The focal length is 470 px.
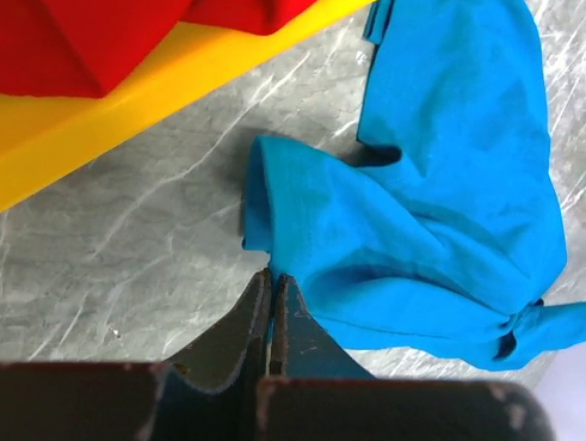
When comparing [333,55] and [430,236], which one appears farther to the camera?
[430,236]

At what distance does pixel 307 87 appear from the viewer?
0.733ft

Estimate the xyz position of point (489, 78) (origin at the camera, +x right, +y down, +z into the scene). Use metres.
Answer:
(0.119, -0.086, 0.280)

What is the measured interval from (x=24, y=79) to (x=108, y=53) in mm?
26

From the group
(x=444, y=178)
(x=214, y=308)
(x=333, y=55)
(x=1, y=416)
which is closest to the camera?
(x=1, y=416)

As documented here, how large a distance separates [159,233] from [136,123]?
0.100 m

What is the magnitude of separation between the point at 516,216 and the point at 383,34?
235 millimetres

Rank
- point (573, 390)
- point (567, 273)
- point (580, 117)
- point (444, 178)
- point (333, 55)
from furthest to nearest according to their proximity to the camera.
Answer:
point (573, 390) → point (567, 273) → point (580, 117) → point (444, 178) → point (333, 55)

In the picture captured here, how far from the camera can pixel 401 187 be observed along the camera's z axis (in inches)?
11.22

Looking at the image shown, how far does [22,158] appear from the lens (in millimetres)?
105

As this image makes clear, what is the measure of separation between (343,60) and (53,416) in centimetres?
22.2

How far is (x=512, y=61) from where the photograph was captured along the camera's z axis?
0.286 metres

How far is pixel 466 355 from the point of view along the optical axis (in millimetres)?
444

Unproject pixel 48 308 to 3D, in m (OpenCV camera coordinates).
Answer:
(-0.102, 0.037, 0.194)

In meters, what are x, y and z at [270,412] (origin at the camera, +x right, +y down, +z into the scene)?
(-0.002, 0.013, 0.032)

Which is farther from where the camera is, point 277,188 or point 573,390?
point 573,390

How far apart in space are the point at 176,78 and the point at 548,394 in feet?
3.153

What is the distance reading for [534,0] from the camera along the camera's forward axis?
0.302 meters

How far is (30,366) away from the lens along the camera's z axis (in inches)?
1.33

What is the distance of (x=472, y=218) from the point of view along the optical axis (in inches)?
14.23

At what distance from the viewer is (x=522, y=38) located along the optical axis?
0.287 m

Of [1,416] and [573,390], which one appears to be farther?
[573,390]

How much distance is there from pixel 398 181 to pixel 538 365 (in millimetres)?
688
